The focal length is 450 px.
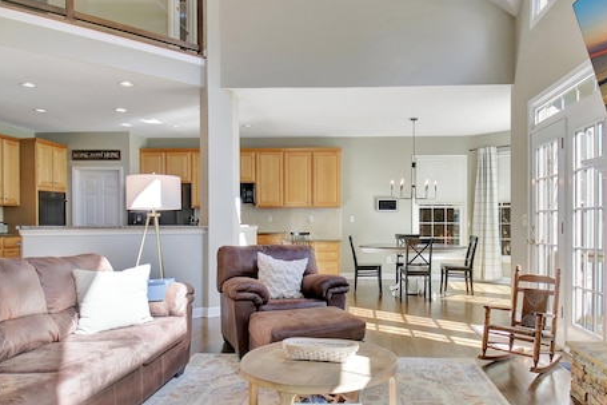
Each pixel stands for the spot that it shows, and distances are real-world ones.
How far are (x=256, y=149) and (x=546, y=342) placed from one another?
5.89m

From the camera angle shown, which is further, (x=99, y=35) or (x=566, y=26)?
(x=99, y=35)

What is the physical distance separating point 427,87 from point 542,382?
137 inches

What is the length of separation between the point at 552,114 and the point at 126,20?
4759 millimetres

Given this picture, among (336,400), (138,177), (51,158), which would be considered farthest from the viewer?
(51,158)

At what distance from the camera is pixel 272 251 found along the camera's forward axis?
4.17 meters

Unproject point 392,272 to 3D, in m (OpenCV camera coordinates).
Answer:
(1.68, 1.30, 8.21)

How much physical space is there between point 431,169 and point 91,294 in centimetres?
660

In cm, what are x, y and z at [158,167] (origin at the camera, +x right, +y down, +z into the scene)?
(-260, -62, 825)

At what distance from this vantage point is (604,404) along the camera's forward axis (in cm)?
233

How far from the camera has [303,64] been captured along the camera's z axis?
17.7 ft

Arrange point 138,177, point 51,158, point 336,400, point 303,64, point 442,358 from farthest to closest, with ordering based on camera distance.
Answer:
point 51,158
point 303,64
point 138,177
point 442,358
point 336,400

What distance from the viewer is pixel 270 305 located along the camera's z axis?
11.8 ft

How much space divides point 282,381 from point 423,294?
4.86 m

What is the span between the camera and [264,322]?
3.11m

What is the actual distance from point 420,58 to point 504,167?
3485 mm

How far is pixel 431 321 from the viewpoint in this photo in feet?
15.9

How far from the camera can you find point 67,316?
286cm

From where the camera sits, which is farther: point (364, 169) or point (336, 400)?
point (364, 169)

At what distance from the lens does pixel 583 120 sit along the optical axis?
3.34 m

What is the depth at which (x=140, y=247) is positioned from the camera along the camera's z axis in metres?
4.95

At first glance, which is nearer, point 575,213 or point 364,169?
point 575,213

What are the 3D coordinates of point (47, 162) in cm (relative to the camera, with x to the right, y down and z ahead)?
(-412, -64, 755)
